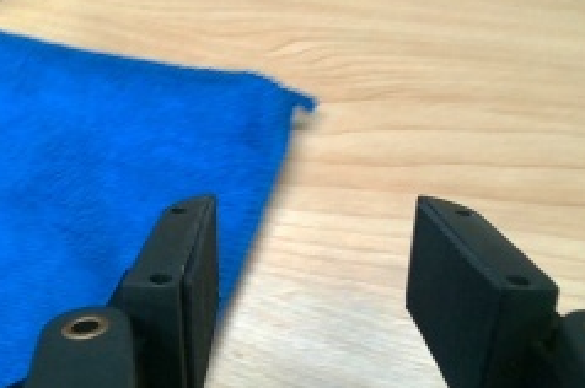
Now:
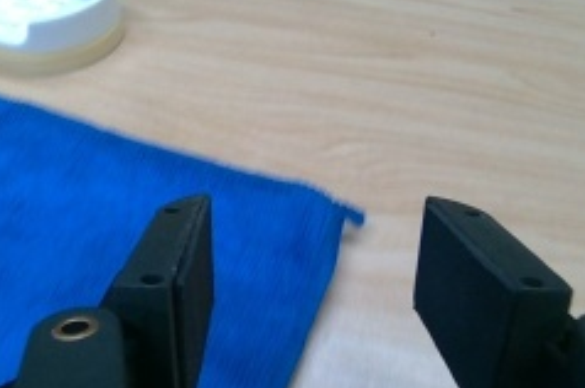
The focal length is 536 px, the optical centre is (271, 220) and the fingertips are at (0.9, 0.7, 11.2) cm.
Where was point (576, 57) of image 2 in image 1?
out of view
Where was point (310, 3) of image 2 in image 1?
out of view
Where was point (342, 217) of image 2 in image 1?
[293, 102]
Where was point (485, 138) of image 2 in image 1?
[433, 29]
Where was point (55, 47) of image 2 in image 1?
out of view
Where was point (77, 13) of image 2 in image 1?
out of view
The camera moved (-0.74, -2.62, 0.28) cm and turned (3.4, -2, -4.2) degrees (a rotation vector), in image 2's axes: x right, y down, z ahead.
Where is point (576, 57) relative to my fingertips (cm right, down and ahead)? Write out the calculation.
In image 1: out of view, so can't triangulate
Depth by eye ≈ 24.6 cm
Right of the camera ≈ 14.1 cm
Down from the camera ≈ -7.6 cm
Offset = (right, down, depth) - fingertips = (14.1, -7.6, 24.6) - (0.9, 0.7, 11.2) = (13.2, -8.3, 13.4) cm
Would closing now pinch that exact spot? no
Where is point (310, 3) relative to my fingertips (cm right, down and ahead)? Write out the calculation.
In image 1: out of view, so can't triangulate
Depth by eye ≈ 28.8 cm
Right of the camera = (x - centre x) * depth / focal length = (310 - 271) * 28.8 / 536 = 2.1 cm
Down from the camera = (y - centre y) * depth / focal length = (3 - 220) * 28.8 / 536 = -11.7 cm
Offset = (right, down, depth) - fingertips = (2.1, -11.7, 28.8) - (0.9, 0.7, 11.2) = (1.2, -12.4, 17.6) cm
Would closing now pinch that exact spot? no
